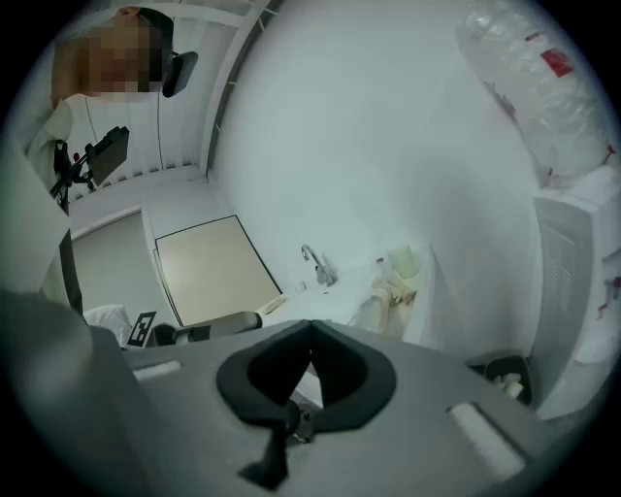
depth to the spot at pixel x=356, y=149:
49 cm
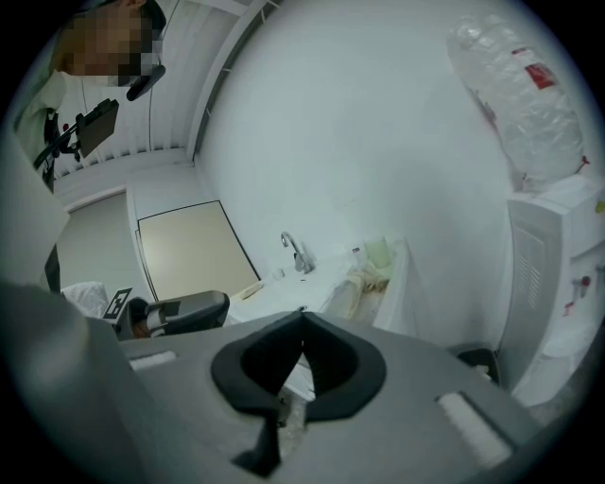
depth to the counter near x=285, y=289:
77 cm
